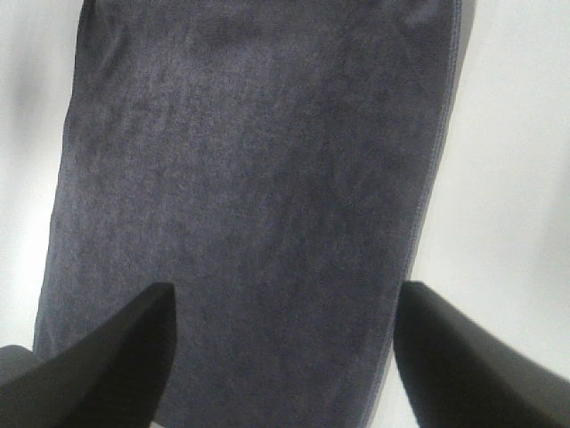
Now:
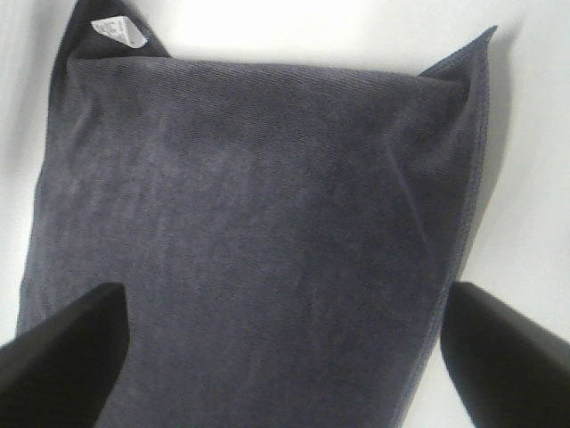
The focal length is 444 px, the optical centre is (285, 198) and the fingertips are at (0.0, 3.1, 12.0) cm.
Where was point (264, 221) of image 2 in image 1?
[286, 103]
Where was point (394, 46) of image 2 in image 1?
out of view
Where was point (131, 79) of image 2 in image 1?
[159, 1]
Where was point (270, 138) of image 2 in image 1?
[286, 32]
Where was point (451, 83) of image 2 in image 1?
out of view
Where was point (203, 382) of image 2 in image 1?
[240, 259]
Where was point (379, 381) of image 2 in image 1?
[397, 210]
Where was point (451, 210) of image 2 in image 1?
[441, 49]
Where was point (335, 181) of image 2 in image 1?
[345, 56]
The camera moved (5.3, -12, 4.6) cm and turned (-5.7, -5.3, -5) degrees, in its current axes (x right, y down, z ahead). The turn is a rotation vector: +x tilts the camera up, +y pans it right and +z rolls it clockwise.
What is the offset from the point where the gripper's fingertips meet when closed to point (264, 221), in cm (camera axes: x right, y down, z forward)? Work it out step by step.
In image 1: (286, 103)
Lens distortion: small
Without the rotation = (286, 103) rotated by (5.7, 5.3, 5) degrees = (338, 57)
Parallax in y = 57 − 221 = -164 px
Pixels from centre = 57 − 198 = -141 px
Depth = (focal length × move down − pixels from centre × move ahead) ÷ parallax = (444 × (-12) − (-141) × 4.6) ÷ (-164) = (-5328 − (-648.6)) ÷ (-164) = -4679.4 ÷ (-164) = 28.5 cm
Right of the camera = (x − centre x) × depth ÷ focal length = (264 − 285) × 28.5 ÷ 444 = -1.3 cm
Down from the camera = (y − centre y) × depth ÷ focal length = (221 − 198) × 28.5 ÷ 444 = 1.5 cm
Offset = (right, down, depth) − fingertips = (-1.3, 1.5, 28.5) − (0.0, 3.1, 12.0) = (-1.3, -1.6, 16.5) cm
Between the fingers? no
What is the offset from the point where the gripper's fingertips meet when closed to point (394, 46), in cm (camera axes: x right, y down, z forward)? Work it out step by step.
In image 1: out of view, so can't triangulate
Depth ≈ 24.3 cm
Right of the camera = (x − centre x) × depth ÷ focal length = (394 − 285) × 24.3 ÷ 444 = 6.0 cm
Down from the camera = (y − centre y) × depth ÷ focal length = (46 − 198) × 24.3 ÷ 444 = -8.3 cm
Offset = (right, down, depth) − fingertips = (6.0, -8.3, 24.3) − (0.0, 3.1, 12.0) = (6.0, -11.4, 12.3) cm
Between the fingers? no
